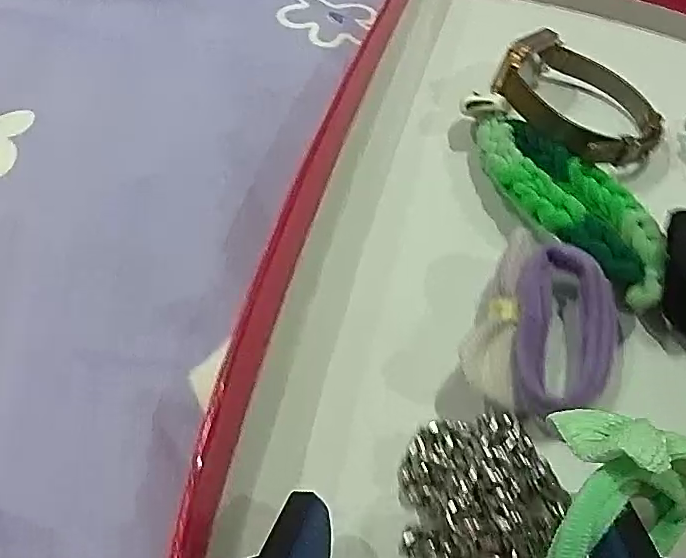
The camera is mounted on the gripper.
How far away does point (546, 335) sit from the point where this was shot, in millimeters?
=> The depth is 145 mm.
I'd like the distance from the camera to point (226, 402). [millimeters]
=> Its depth is about 125 mm.
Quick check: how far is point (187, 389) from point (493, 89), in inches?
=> I get 5.4 in.
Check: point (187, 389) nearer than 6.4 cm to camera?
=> no
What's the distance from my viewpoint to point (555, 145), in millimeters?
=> 188 mm from the camera.
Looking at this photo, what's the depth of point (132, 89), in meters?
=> Looks like 0.209 m.
